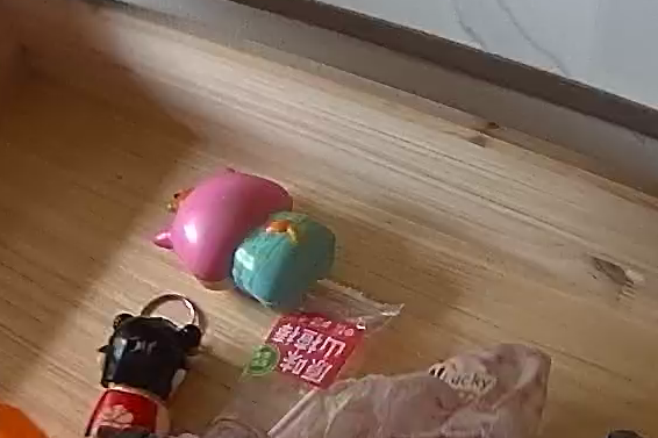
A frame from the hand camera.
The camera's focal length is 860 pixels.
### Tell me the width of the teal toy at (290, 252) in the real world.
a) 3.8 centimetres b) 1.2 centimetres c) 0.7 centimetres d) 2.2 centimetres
a)

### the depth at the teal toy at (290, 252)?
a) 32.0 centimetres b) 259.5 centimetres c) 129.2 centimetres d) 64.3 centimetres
a)

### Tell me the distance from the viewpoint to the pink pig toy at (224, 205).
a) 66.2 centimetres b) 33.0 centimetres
b)

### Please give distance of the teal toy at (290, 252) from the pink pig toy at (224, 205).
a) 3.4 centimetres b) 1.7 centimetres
a)

